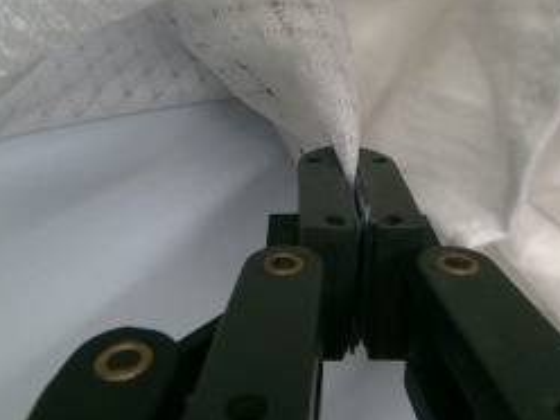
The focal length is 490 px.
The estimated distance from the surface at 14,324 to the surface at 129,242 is 3.2 centimetres.
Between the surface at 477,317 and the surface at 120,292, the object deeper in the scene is the surface at 120,292.
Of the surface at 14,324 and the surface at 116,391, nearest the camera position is the surface at 116,391.
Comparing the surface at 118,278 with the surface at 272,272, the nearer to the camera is the surface at 272,272.
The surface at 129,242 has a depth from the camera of 13.0 centimetres.
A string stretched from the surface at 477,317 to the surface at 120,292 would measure 9.0 centimetres.
